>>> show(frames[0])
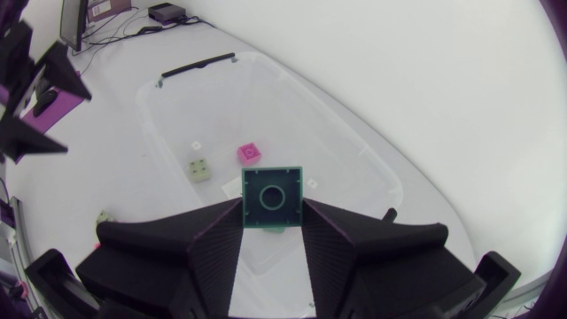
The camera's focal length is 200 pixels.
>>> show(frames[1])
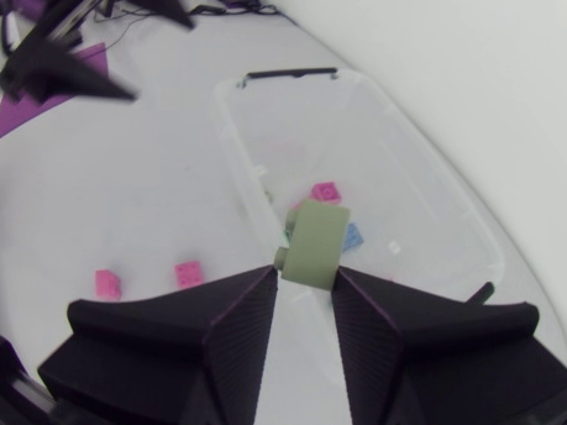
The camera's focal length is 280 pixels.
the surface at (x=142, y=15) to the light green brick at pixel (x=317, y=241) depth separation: 569 millimeters
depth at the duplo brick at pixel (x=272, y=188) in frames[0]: 95 millimeters
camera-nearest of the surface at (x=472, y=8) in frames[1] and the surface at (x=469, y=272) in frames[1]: the surface at (x=469, y=272) in frames[1]
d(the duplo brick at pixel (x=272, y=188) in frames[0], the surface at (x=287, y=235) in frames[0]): 245 millimeters
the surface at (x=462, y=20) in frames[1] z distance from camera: 347 millimeters
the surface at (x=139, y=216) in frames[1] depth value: 353 millimeters
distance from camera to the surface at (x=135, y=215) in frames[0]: 265 millimeters
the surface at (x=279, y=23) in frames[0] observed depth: 520 millimeters
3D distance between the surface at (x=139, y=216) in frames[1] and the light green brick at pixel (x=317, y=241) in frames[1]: 332 millimeters
